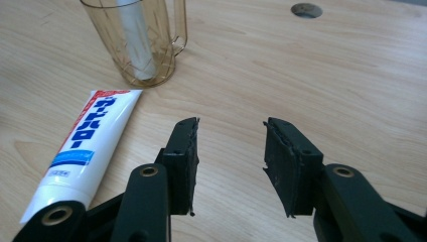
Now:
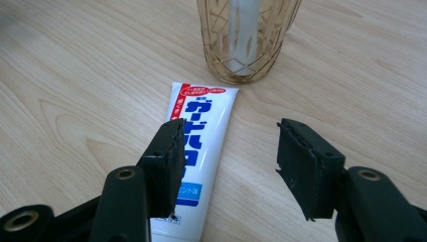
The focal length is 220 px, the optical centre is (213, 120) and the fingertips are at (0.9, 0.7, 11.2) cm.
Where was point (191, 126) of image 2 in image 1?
[95, 115]
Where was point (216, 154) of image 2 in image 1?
[115, 136]
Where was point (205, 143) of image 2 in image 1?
[104, 125]
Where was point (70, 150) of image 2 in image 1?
out of view
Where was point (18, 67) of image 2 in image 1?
out of view
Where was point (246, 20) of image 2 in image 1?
[134, 37]
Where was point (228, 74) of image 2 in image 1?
[134, 80]
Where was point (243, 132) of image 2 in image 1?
[144, 120]
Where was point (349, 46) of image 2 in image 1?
[234, 53]
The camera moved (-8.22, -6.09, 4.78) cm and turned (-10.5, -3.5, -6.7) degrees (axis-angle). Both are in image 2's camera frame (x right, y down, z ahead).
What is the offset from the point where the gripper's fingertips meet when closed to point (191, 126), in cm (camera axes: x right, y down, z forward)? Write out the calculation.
Same point in image 1: (95, 115)
Lens distortion: small
With the camera's turn undone = (95, 115) rotated by (10.5, 3.5, 6.7) degrees = (113, 62)
Parallax in x = 113 - 191 = -78 px
Pixels from centre = 113 - 213 = -100 px
Depth = (focal length · move right - pixels from centre · move ahead) / parallax = (220 · (-8.22) - (-100) · 4.78) / (-78) = (-1808.4 - (-478)) / (-78) = -1330.4 / (-78) = 17.1 cm
Right of the camera = (x - centre x) · depth / focal length = (191 - 213) · 17.1 / 220 = -1.7 cm
Down from the camera = (y - centre y) · depth / focal length = (126 - 120) · 17.1 / 220 = 0.5 cm
From the fingertips = (right, down, depth) - fingertips = (-1.7, 0.5, 17.1) - (0.9, 0.7, 11.2) = (-2.6, -0.2, 5.9) cm
Between the fingers? no
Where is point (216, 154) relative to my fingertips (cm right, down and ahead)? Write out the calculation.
Same point in image 1: (115, 136)
Lens distortion: small
With the camera's turn undone = (115, 136) rotated by (10.5, 3.5, 6.7) degrees = (131, 85)
Parallax in x = 131 - 216 = -85 px
Pixels from centre = 131 - 213 = -82 px
Depth = (focal length · move right - pixels from centre · move ahead) / parallax = (220 · (-8.22) - (-82) · 4.78) / (-85) = (-1808.4 - (-391.96)) / (-85) = -1416.44 / (-85) = 16.7 cm
Right of the camera = (x - centre x) · depth / focal length = (216 - 213) · 16.7 / 220 = 0.2 cm
Down from the camera = (y - centre y) · depth / focal length = (154 - 120) · 16.7 / 220 = 2.6 cm
From the fingertips = (right, down, depth) - fingertips = (0.2, 2.6, 16.7) - (0.9, 0.7, 11.2) = (-0.7, 1.9, 5.5) cm
Between the fingers? no
